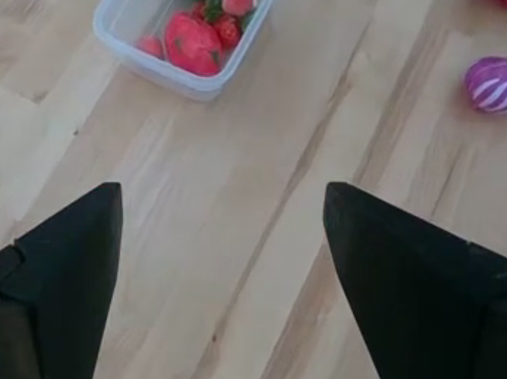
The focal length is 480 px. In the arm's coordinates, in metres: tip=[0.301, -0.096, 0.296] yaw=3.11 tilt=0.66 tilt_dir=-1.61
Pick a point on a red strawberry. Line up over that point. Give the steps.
Red strawberry: at (191, 40)
Going straight down, the gripper lands at: (195, 260)
Error right in the picture: about -0.004 m
Error up in the picture: about 0.177 m
Picture right, in the arm's axes = (cos(yaw), sin(yaw)) = (cos(3.11), sin(3.11)) = (-1.000, 0.032)
Picture up, in the arm's axes = (-sin(yaw), cos(yaw)) = (-0.032, -1.000)
Move = error right * picture right + error up * picture up = -0.004 * (-1.000, 0.032) + 0.177 * (-0.032, -1.000) = (-0.002, -0.177) m
Target = tip + move = (0.301, -0.096) + (-0.002, -0.177) = (0.299, -0.273) m
Distance to move = sqrt((-0.002)^2 + (-0.177)^2) = 0.177 m
Lined up already (within 0.02 m)? 0.177 >= 0.02, so no
